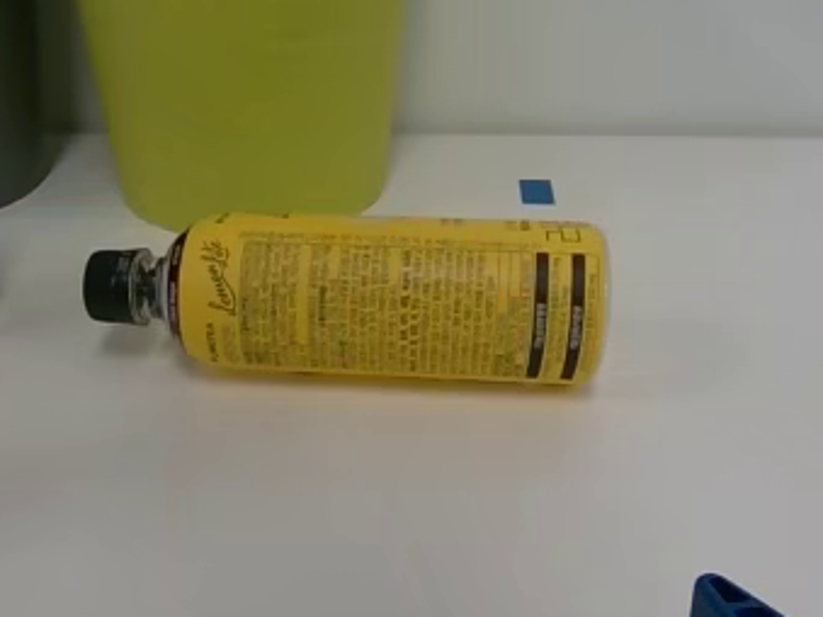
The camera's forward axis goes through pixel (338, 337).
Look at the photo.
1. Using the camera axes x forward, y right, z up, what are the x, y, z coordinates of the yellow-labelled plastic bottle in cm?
(35.3, 4.2, 1.4)
